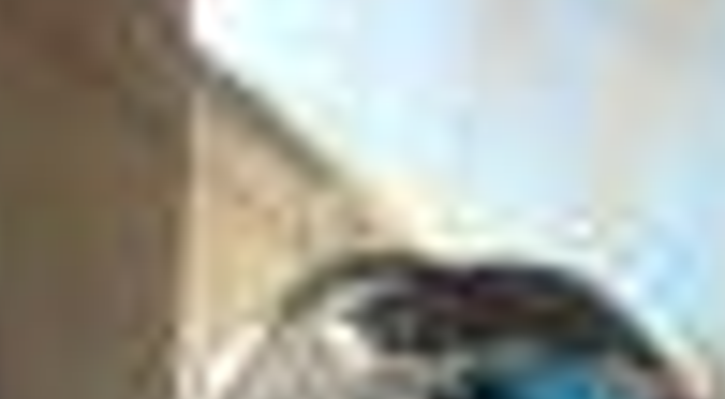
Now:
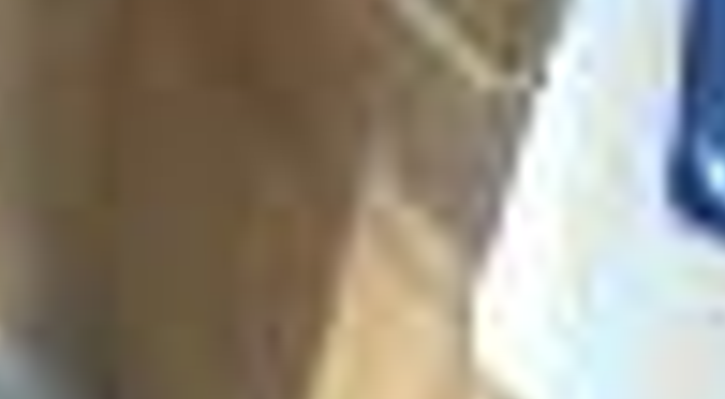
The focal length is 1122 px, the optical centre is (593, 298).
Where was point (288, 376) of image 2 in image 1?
[154, 348]
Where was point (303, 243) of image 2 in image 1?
[149, 209]
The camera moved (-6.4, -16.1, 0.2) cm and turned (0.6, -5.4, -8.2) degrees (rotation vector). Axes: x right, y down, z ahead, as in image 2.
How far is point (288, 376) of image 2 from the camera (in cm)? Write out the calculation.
In image 1: (154, 348)
Lens distortion: too large to triangulate
Estimated depth ≈ 244.3 cm
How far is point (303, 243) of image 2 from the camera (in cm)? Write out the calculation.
In image 1: (149, 209)
Lens distortion: too large to triangulate
Estimated depth ≈ 225.4 cm
